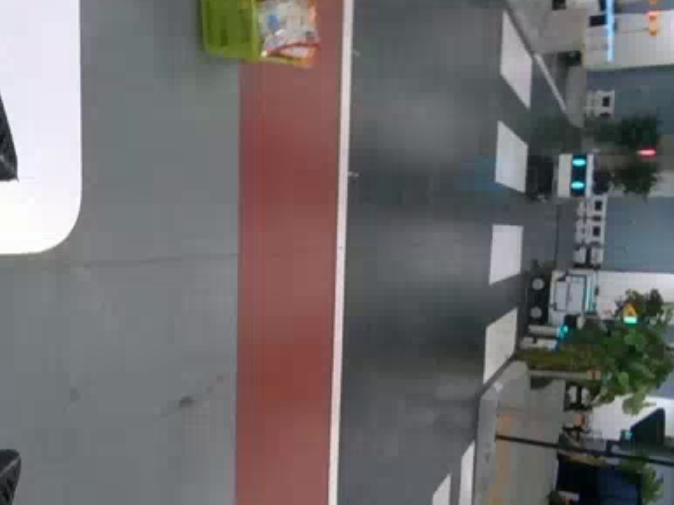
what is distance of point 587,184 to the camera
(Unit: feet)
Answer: 27.3 feet
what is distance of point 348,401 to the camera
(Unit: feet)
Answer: 10.4 feet
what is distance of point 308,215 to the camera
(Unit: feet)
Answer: 8.8 feet
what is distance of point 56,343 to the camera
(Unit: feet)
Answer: 4.8 feet
